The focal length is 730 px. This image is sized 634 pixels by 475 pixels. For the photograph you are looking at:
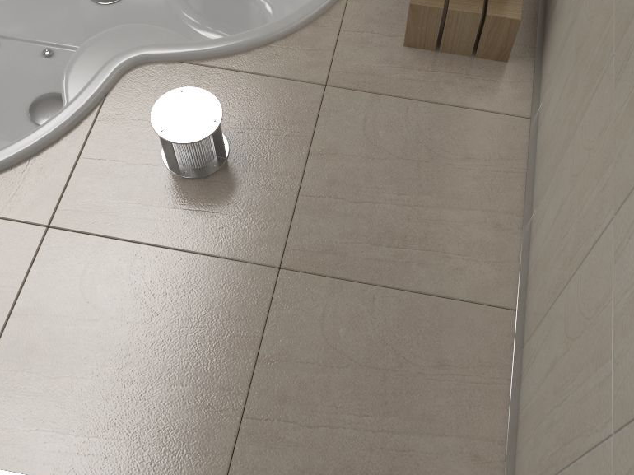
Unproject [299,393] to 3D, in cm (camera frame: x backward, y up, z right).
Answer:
(-138, -29, -3)

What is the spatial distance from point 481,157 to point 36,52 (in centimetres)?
179

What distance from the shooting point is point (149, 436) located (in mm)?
1343

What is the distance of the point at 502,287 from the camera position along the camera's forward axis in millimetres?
1489

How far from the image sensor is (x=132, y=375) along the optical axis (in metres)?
1.40

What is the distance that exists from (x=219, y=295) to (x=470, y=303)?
51 centimetres

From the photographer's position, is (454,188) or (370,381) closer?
(370,381)

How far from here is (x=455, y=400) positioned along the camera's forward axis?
1.37 meters

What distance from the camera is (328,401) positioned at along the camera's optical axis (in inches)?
54.1

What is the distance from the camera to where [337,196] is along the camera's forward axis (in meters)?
1.60

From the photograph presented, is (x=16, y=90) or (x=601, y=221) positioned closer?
(x=601, y=221)

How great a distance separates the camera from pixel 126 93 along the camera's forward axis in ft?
5.70

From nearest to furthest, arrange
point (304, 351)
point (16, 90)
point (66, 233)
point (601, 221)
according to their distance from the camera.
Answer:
point (601, 221) < point (304, 351) < point (66, 233) < point (16, 90)

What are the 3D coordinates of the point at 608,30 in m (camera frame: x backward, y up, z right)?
(-1.19, 0.34, 0.48)

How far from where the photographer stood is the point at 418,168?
1.63 m

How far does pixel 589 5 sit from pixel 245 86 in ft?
2.58

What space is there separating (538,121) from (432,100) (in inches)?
9.9

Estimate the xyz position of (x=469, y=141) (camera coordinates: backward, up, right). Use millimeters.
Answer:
(-1671, 221, 351)

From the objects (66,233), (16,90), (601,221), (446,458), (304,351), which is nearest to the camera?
(601,221)

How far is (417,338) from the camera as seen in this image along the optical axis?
1435 mm

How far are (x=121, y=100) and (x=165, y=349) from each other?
2.10ft

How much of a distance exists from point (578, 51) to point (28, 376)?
4.01 feet
